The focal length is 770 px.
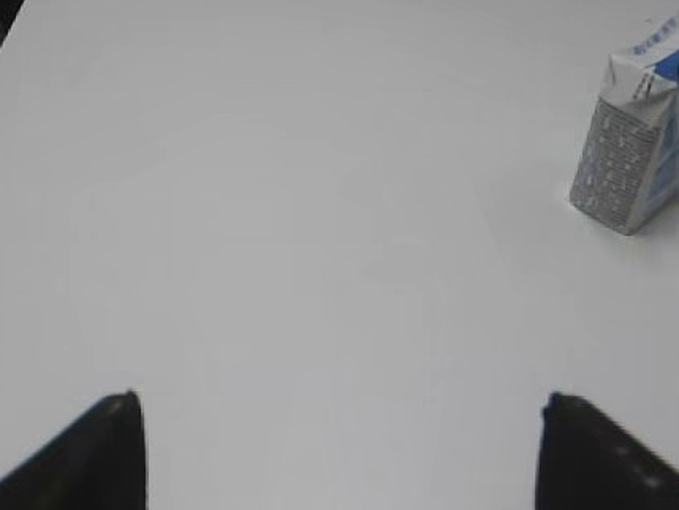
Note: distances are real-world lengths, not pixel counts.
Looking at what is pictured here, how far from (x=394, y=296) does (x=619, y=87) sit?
156 mm

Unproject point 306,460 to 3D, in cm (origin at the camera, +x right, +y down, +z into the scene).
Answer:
(-1.6, 9.5, 36.3)

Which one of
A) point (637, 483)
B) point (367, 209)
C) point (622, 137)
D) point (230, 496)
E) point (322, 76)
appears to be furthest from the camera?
point (322, 76)

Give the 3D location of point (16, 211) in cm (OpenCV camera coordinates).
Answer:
(-19.2, -2.6, 46.1)

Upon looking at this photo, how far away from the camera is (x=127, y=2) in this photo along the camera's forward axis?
0.61 metres

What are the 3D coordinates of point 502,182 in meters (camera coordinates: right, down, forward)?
(0.101, -0.045, 0.483)

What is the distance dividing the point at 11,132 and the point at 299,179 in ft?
0.64

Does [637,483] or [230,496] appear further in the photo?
[230,496]

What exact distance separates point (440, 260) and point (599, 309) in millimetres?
89

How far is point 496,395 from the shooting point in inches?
15.25

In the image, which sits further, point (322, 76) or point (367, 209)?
point (322, 76)

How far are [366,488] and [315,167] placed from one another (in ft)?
0.70

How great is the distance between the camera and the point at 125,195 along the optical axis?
470 millimetres

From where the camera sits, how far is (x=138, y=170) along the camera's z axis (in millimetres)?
485

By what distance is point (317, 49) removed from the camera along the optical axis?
1.868ft

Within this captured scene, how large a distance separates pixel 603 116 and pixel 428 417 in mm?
181

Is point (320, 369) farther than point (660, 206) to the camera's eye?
No

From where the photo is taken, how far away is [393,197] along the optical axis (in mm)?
473

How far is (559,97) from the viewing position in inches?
21.13

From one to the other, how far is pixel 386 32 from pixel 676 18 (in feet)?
0.76

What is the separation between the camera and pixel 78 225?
454 mm

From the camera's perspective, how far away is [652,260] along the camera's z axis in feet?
1.47

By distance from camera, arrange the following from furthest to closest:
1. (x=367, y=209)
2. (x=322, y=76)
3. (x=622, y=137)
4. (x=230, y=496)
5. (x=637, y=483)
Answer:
(x=322, y=76) > (x=367, y=209) > (x=622, y=137) > (x=230, y=496) > (x=637, y=483)
